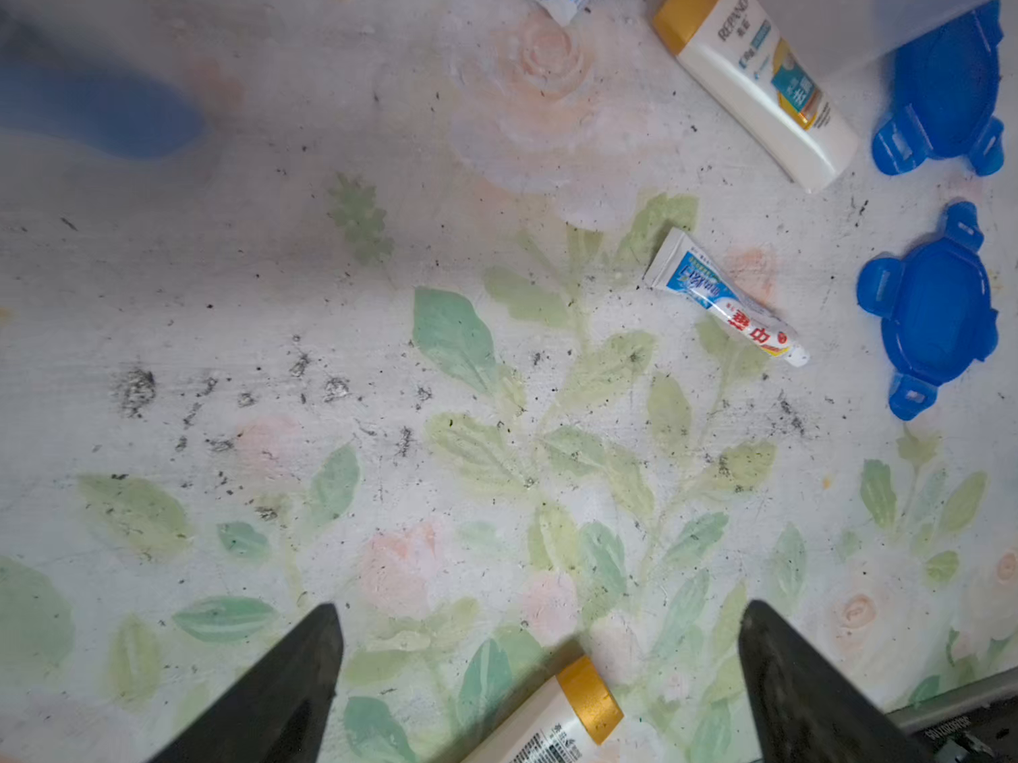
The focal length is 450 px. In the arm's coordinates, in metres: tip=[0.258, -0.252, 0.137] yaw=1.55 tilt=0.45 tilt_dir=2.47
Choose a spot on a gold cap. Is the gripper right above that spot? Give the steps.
Gold cap: at (589, 697)
Spot straight below the gripper: (472, 456)
Gap right in the picture ~ 0.053 m
Gap up in the picture ~ -0.116 m
Picture right, in the arm's axes = (cos(yaw), sin(yaw)) = (cos(1.55), sin(1.55)) = (0.021, 1.000)
Picture up, in the arm's axes = (-sin(yaw), cos(yaw)) = (-1.000, 0.021)
Move = gap right * picture right + gap up * picture up = 0.053 * (0.021, 1.000) + (-0.116) * (-1.000, 0.021) = (0.117, 0.051) m
Target = tip + move = (0.258, -0.252) + (0.117, 0.051) = (0.375, -0.201) m
Distance to move = sqrt(0.117**2 + 0.051**2) = 0.128 m
Lined up (within 0.02 m)? 0.128 >= 0.02, so no
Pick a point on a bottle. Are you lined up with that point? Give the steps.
Bottle: at (716, 28)
Spot straight below the gripper: (472, 456)
Gap right in the picture ~ 0.113 m
Gap up in the picture ~ 0.183 m
Picture right, in the arm's axes = (cos(yaw), sin(yaw)) = (cos(1.55), sin(1.55)) = (0.021, 1.000)
Picture up, in the arm's axes = (-sin(yaw), cos(yaw)) = (-1.000, 0.021)
Move = gap right * picture right + gap up * picture up = 0.113 * (0.021, 1.000) + 0.183 * (-1.000, 0.021) = (-0.181, 0.117) m
Target = tip + move = (0.258, -0.252) + (-0.181, 0.117) = (0.077, -0.135) m
Distance to move = sqrt((-0.181)**2 + 0.117**2) = 0.216 m
Lined up (within 0.02 m)? 0.216 >= 0.02, so no
